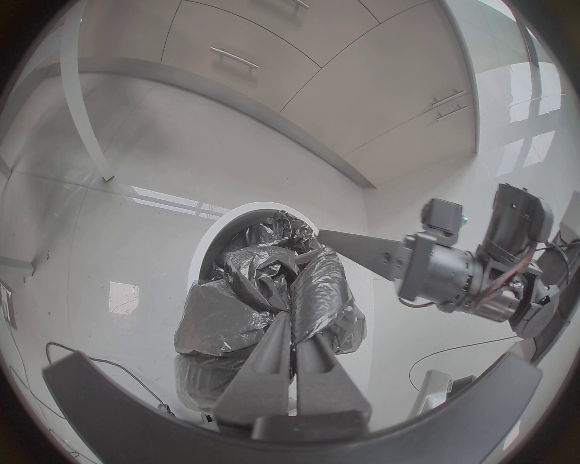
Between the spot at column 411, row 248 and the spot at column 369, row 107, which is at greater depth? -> The spot at column 369, row 107
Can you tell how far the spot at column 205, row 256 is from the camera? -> Approximately 6.0 inches
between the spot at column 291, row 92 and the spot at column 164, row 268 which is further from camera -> The spot at column 291, row 92
